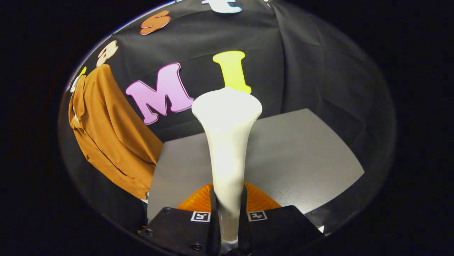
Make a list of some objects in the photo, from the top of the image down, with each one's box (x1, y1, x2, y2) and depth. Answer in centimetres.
- yellow letter I: [213, 51, 251, 94]; 48.5 cm
- purple letter M: [126, 63, 194, 125]; 50.7 cm

